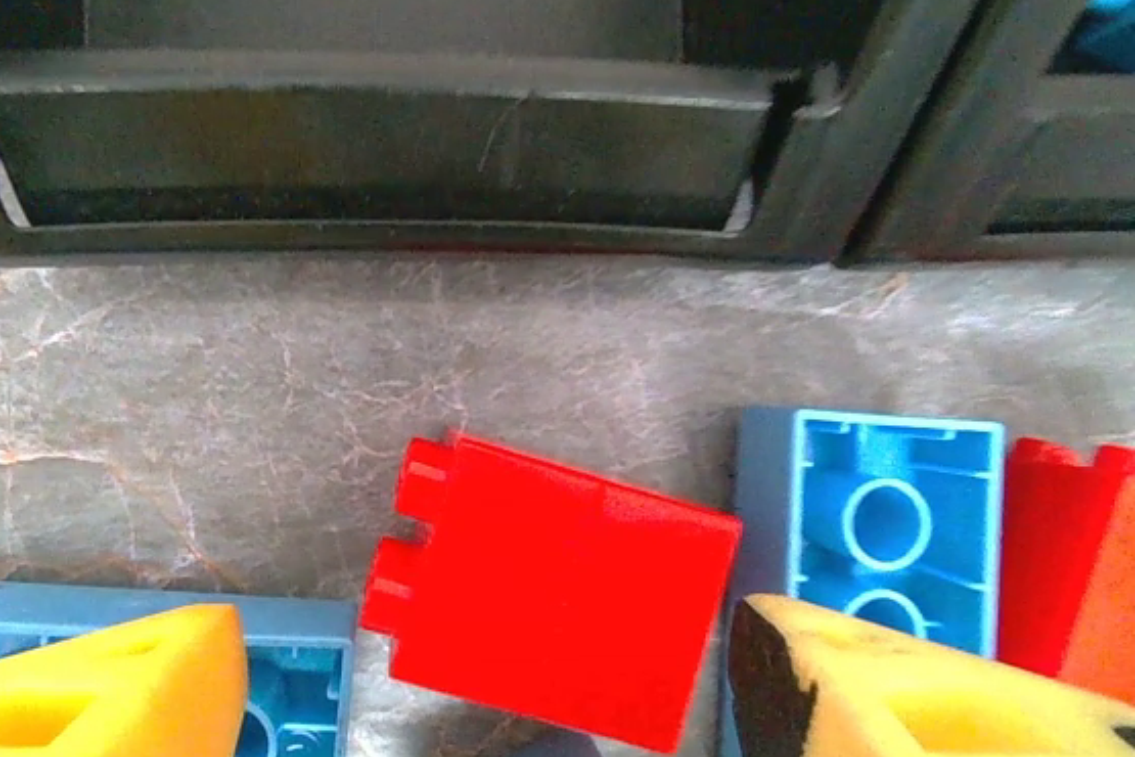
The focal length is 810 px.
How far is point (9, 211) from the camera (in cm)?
9.5
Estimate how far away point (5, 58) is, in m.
0.086
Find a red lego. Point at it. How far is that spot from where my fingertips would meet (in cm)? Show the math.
Where the fingertips would meet: at (480, 643), depth: about 9.4 cm
Red lego: at (555, 598), depth: about 10.6 cm
Forward = object depth - fingertip depth = 10.6 - 9.4 = 1.2 cm
Right of the fingertips: about 1.0 cm
Down from the fingertips: about -0.1 cm
Distance = sqrt(forward^2 + right^2 + down^2) = sqrt(1.2^2 + 1.0^2 + (-0.1)^2) = 1.6 cm
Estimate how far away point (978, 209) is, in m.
0.102
